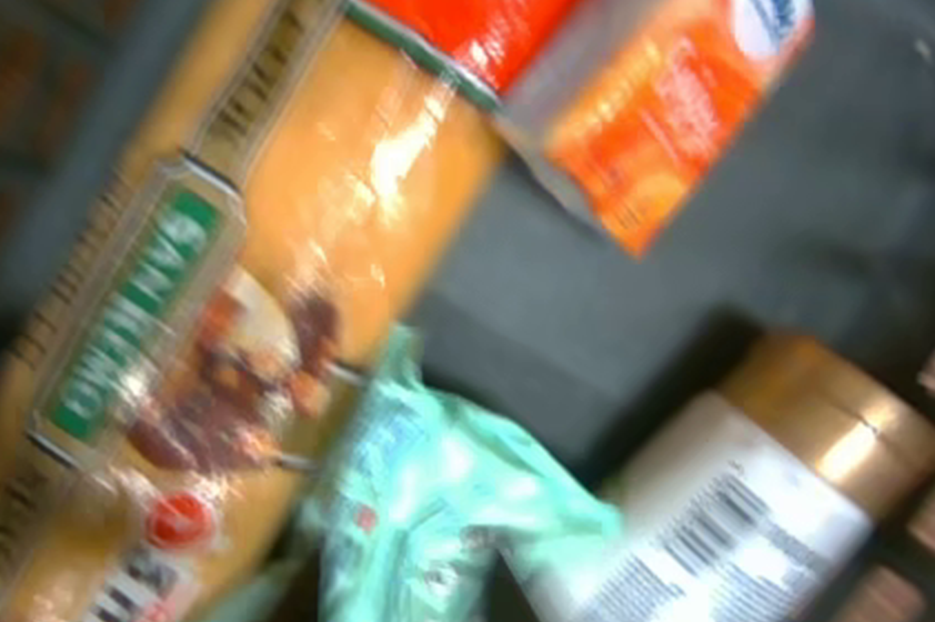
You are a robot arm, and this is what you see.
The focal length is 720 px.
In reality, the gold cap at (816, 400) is 0.027 m wide.
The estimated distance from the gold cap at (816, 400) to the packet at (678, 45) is 0.093 m.
